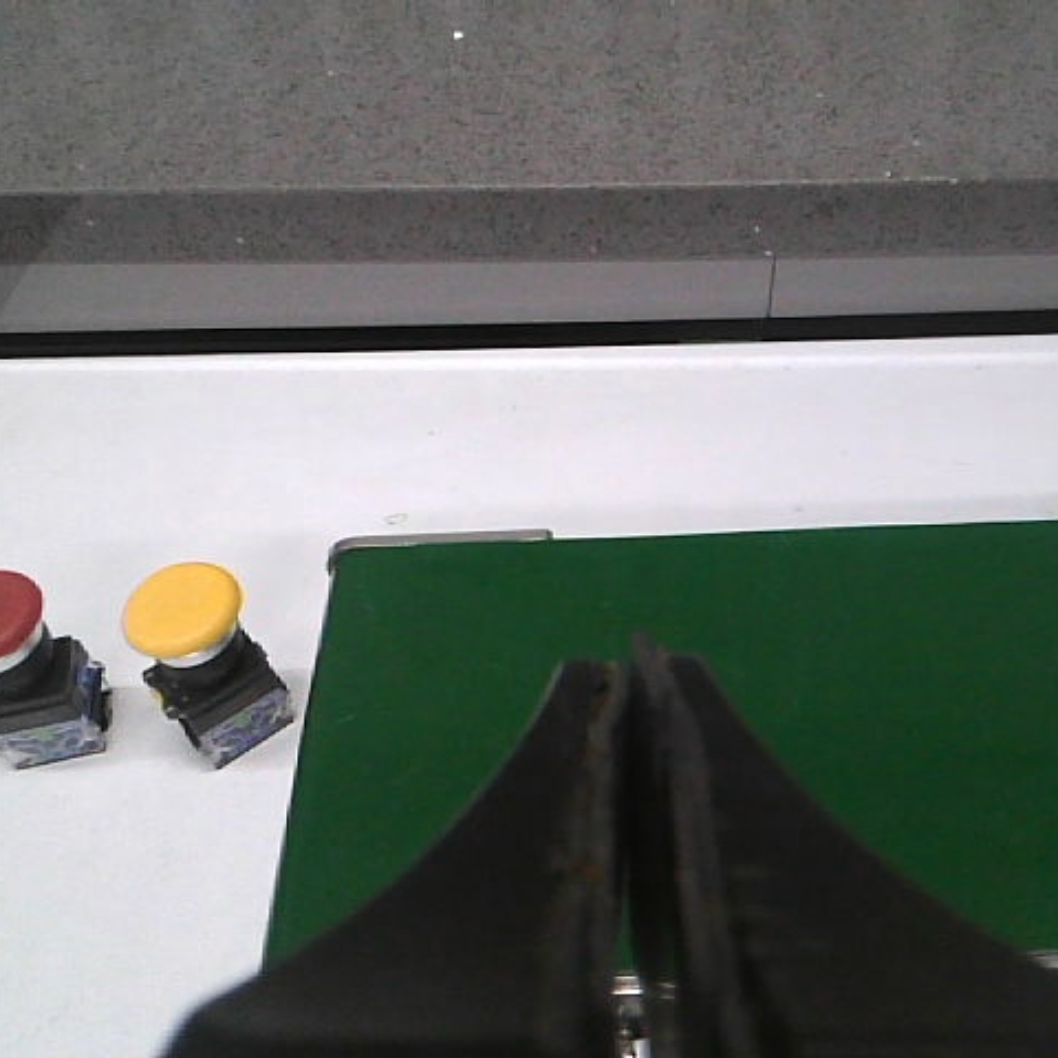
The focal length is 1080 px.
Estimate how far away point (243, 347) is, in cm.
56.9
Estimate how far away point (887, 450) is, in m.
0.509
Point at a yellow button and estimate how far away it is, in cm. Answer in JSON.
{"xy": [184, 607], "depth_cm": 36.1}
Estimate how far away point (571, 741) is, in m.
0.095
